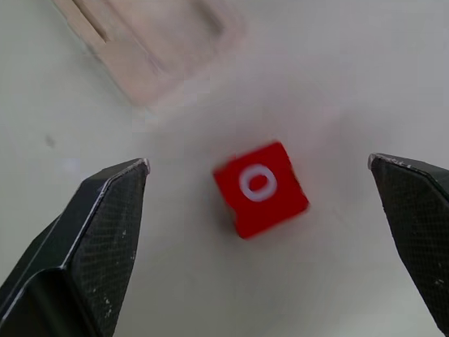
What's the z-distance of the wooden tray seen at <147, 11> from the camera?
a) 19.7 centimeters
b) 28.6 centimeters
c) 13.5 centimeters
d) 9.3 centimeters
c
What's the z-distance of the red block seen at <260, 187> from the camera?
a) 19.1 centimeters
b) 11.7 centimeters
b
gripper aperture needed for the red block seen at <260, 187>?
2.7 centimeters
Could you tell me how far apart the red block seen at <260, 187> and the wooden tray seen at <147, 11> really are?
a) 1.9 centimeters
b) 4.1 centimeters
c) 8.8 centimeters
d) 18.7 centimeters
c
